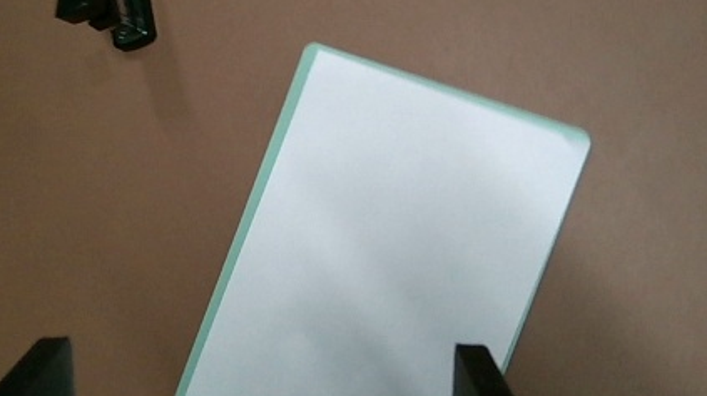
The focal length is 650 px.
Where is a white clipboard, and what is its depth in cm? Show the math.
Pixel: (405, 211)
Opposite edges: (237, 235), (515, 339)
Size in pixels = √((515 - 237)² + (339 - 235)²) = 297 px
Physical size ≈ 21.9 cm
Distance = focal length × physical size / size in pixels = 650 × 21.9 / 297 = 47.9 cm
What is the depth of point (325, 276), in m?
0.487
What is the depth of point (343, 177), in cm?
49.2
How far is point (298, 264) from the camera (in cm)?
49.5
